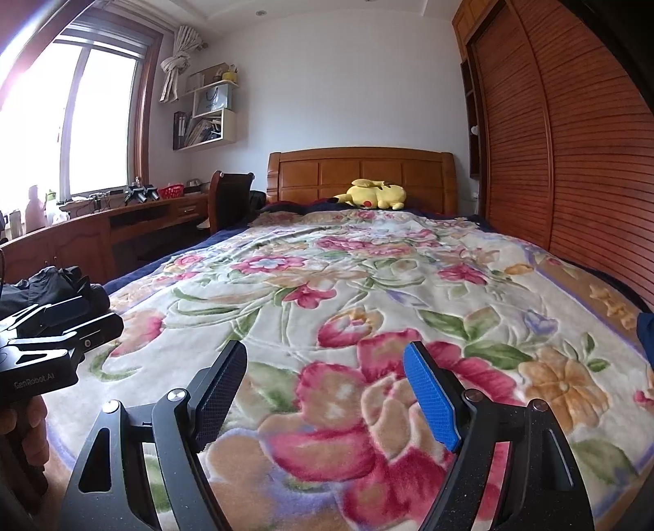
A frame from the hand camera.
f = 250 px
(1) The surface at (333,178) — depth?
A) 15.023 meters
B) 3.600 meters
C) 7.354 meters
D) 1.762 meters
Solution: D)
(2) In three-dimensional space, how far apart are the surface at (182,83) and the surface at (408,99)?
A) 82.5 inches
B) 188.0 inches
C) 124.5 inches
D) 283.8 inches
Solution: A)
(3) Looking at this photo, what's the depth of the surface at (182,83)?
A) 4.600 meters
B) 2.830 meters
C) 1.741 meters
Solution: C)
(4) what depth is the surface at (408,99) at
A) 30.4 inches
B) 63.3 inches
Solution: B)
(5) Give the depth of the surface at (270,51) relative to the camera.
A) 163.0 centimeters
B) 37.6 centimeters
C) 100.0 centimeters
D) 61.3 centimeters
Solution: A)
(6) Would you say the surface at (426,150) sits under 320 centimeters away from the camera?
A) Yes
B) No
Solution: A)
